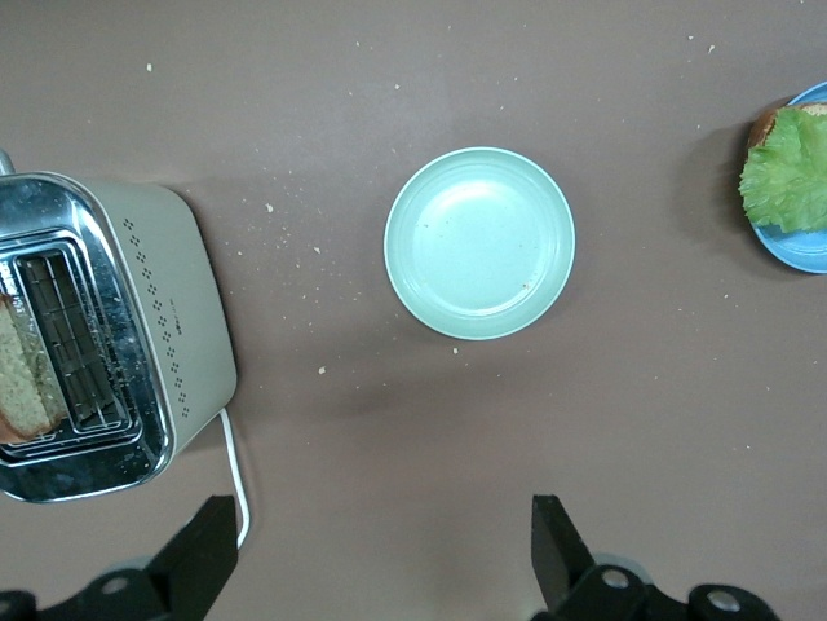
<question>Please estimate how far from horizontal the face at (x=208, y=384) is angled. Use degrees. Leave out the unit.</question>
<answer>88</answer>
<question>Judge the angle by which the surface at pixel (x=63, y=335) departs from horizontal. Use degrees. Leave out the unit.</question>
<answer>34</answer>
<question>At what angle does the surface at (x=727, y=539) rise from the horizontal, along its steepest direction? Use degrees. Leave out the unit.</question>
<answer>0</answer>
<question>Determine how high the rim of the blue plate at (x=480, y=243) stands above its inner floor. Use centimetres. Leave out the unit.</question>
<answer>1.6</answer>
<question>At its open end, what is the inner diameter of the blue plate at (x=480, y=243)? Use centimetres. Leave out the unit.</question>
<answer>18.7</answer>
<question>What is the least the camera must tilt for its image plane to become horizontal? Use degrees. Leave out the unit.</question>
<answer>11</answer>
